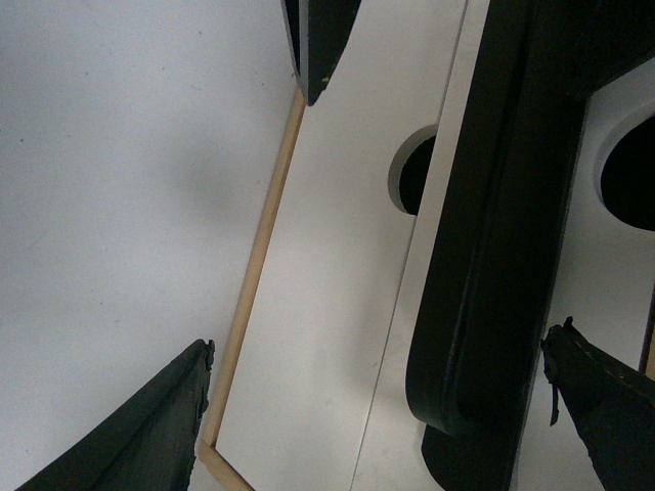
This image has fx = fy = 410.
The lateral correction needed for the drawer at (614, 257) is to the right.
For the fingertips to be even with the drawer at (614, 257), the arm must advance 1.8cm.
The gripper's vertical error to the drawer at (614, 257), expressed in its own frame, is 1.4cm up.
